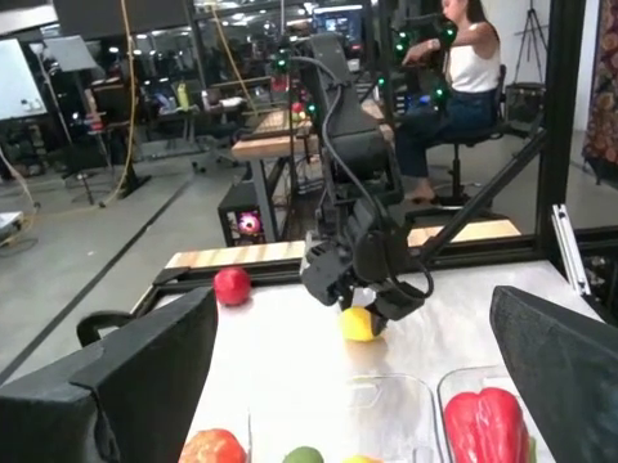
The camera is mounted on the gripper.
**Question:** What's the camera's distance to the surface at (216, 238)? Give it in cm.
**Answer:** I'd say 318.9 cm.

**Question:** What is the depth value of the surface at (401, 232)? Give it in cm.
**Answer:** About 43.3 cm from the camera.

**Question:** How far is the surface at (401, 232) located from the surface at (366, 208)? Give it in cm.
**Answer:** Straight line: 4.3 cm.

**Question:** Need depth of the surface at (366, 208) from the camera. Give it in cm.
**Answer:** The depth is 43.8 cm.

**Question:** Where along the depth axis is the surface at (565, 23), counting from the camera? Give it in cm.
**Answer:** That's 58.9 cm.

